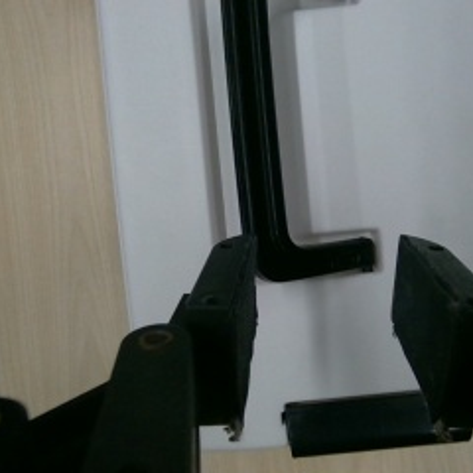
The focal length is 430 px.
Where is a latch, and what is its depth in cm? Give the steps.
Pixel: (353, 418)
Endpoints: (373, 394), (378, 449)
Size in pixels = sqrt((378 - 373)^2 + (449 - 394)^2) = 55 px
True size ≈ 2.1 cm
Distance = focal length * true size / size in pixels = 430 * 2.1 / 55 = 16.4 cm
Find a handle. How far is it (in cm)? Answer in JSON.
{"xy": [300, 259], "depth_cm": 14.6}
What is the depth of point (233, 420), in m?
0.078
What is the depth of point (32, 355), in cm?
30.2
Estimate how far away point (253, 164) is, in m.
0.144
